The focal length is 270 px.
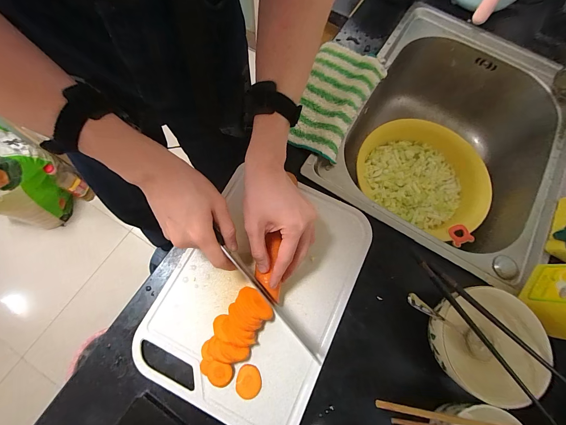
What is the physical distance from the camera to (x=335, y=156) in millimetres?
463

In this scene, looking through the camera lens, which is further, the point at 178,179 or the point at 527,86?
the point at 527,86

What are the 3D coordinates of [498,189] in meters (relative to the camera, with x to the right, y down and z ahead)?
(0.463, -0.049, 0.589)

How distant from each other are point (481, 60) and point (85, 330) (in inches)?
60.99

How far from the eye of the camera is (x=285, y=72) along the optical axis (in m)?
0.300

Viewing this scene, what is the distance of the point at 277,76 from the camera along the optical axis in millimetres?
301

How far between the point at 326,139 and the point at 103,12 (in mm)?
329

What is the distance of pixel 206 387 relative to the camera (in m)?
0.340

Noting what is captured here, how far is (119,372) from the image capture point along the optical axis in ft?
1.130

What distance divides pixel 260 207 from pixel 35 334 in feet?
4.366

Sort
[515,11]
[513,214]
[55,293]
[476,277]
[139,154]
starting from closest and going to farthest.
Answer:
1. [139,154]
2. [476,277]
3. [513,214]
4. [515,11]
5. [55,293]

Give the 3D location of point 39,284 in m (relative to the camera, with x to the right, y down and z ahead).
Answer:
(-1.072, 0.316, 1.163)

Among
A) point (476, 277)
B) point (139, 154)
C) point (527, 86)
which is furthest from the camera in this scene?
point (527, 86)

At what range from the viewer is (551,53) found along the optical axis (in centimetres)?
56.4

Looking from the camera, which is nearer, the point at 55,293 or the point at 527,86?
the point at 527,86

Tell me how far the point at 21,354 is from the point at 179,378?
1186 millimetres

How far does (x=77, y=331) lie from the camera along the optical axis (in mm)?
1071

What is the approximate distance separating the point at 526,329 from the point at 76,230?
1562mm

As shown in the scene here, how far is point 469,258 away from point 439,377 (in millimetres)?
183

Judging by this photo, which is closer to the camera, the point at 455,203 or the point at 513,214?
the point at 513,214

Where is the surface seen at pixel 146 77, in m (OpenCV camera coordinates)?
(-0.183, -0.180, 0.358)

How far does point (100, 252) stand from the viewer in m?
1.203

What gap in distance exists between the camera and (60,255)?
3.993 feet
